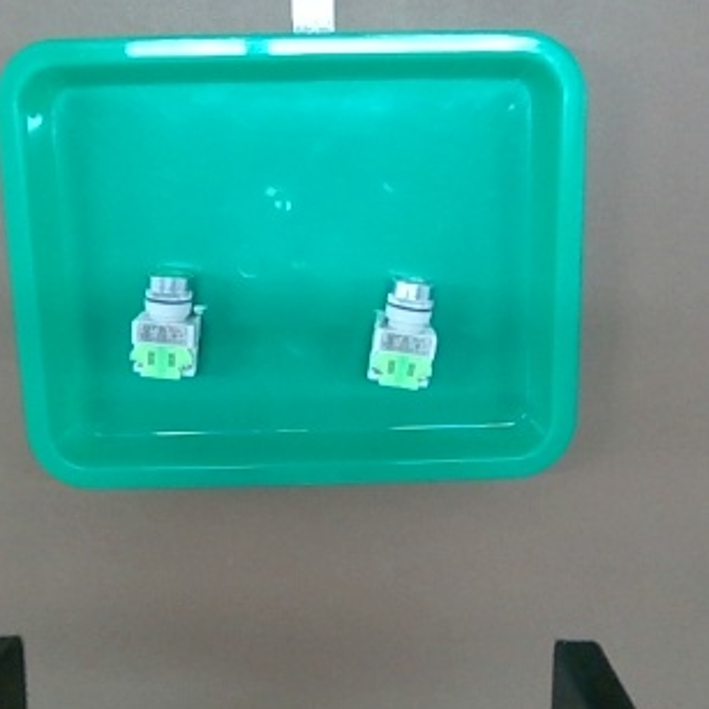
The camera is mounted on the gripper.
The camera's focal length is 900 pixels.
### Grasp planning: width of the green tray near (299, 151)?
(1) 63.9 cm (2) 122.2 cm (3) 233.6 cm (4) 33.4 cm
4

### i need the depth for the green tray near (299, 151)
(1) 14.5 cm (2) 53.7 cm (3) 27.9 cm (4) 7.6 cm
2

